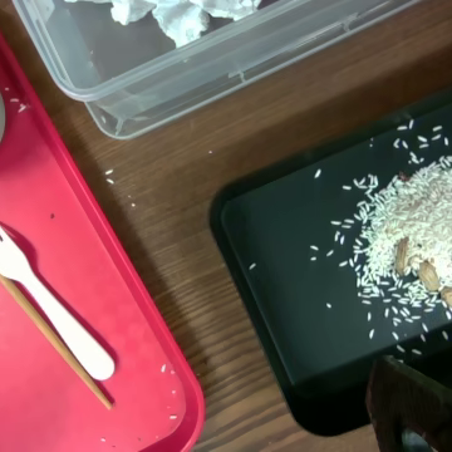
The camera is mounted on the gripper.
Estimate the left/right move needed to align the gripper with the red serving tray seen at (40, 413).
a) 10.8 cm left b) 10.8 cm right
a
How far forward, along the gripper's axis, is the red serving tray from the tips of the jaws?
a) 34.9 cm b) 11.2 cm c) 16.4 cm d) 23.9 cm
c
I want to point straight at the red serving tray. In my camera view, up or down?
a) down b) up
a
